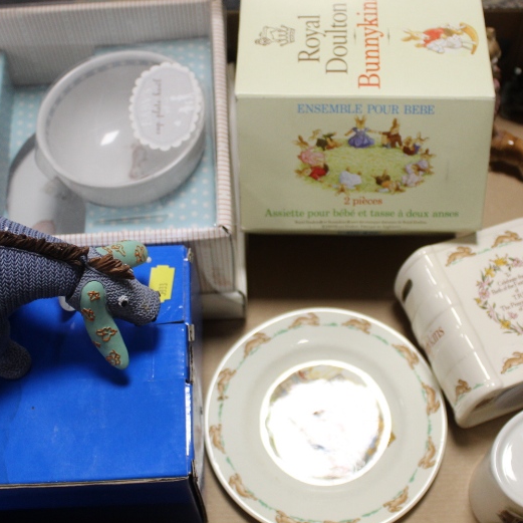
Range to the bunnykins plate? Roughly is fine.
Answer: 0.78 metres.
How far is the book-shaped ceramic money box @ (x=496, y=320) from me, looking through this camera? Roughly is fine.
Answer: 0.74 metres.
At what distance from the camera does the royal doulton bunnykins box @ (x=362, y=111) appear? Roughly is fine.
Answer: 0.73 metres.
